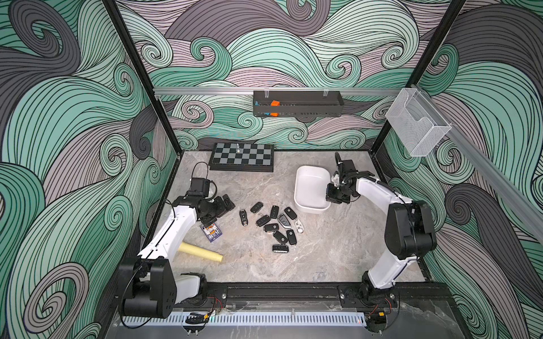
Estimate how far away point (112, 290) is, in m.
0.746
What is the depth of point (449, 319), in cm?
69.9
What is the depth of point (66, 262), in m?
0.573
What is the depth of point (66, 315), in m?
0.577
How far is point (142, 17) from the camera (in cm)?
76.1
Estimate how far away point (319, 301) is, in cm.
74.2
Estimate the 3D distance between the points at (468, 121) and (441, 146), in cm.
13.3
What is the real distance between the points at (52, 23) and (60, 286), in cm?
70.2
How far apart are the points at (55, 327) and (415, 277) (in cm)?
116.1
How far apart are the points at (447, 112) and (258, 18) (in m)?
0.791
